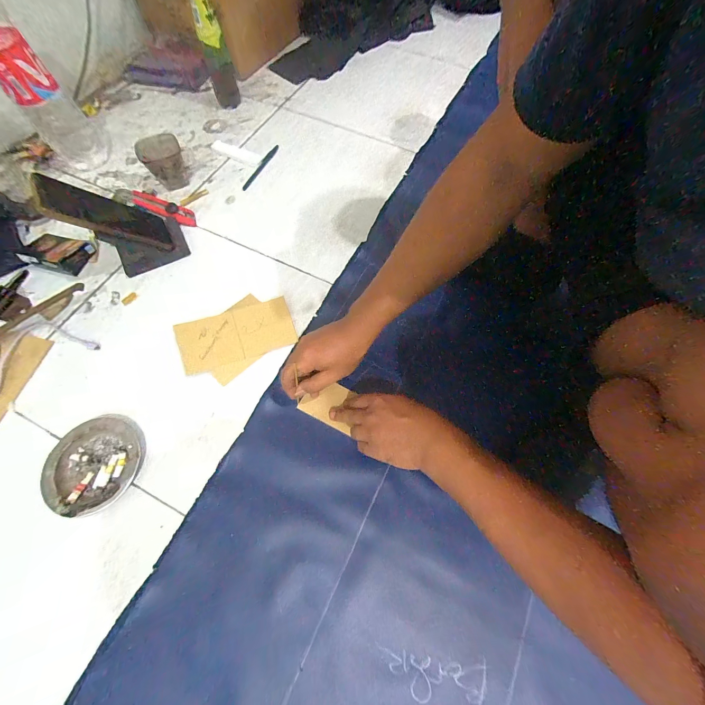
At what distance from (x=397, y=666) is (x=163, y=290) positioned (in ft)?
2.015

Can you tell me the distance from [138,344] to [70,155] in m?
0.481

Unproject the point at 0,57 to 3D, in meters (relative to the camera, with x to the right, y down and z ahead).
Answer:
(-0.540, -0.453, 0.458)

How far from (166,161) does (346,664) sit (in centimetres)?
80.1

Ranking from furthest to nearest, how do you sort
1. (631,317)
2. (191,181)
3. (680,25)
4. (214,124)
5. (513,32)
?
(214,124)
(191,181)
(513,32)
(631,317)
(680,25)

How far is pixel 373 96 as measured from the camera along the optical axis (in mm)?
734

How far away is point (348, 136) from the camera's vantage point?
685 mm

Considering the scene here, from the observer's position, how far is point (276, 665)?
1.086 feet

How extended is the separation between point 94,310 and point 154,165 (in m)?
0.285

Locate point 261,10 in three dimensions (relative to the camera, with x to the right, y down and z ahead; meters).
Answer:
(-0.224, -0.847, 0.738)

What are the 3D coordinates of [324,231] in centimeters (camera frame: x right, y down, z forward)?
(-5.3, -23.3, 57.3)

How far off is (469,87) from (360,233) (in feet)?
1.822

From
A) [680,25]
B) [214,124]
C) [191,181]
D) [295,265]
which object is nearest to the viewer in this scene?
[680,25]

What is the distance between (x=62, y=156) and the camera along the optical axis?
0.612 m

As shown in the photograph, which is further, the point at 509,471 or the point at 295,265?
the point at 295,265

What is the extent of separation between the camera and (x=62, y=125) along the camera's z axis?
1.998 ft

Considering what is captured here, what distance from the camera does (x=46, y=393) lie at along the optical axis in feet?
1.420

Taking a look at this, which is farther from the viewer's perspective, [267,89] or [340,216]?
[267,89]

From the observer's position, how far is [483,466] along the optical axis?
27.8 cm

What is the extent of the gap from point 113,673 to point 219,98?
1.034 meters

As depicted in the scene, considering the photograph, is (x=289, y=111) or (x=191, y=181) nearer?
(x=191, y=181)

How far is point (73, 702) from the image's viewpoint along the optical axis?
0.305 meters

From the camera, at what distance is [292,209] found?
1.915 feet
